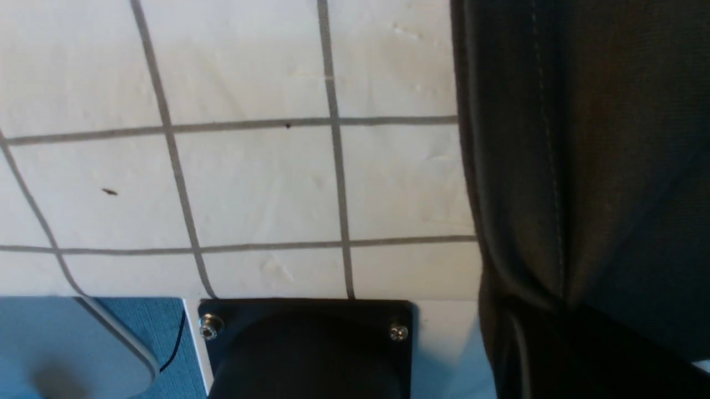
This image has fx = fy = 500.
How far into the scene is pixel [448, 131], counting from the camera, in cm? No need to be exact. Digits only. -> 14
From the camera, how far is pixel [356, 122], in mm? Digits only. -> 146
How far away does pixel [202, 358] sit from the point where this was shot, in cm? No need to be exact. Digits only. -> 20
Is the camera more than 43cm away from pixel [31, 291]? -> No.
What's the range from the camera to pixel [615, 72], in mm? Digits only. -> 123
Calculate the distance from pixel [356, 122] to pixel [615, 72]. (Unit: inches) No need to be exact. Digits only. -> 3
